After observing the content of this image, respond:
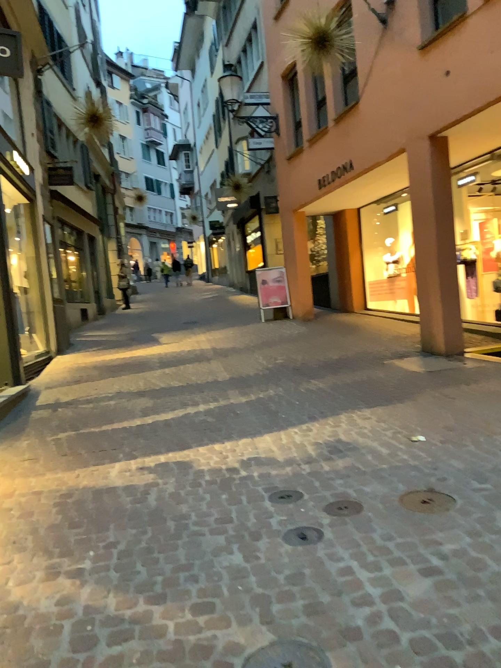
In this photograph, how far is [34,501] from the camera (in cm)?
321

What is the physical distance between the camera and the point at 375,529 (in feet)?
8.44

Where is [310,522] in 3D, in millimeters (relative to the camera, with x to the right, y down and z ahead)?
(300, 956, 2709)

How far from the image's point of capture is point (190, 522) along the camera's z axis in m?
2.79

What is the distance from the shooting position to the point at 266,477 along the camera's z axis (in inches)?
131

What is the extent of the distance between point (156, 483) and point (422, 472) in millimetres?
1576

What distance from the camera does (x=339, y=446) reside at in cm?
377

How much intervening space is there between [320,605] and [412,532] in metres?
0.67

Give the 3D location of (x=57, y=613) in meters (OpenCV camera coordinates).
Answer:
(-0.73, 1.09, 2.10)

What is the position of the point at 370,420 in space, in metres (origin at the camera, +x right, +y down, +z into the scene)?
(0.94, 0.72, 4.28)

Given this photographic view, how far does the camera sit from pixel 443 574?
2.17 metres

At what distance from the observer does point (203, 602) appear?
2.10 m

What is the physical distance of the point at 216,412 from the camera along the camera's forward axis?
15.9 ft

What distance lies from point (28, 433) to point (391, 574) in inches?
137

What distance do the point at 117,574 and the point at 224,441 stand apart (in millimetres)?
1786

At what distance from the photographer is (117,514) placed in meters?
2.94
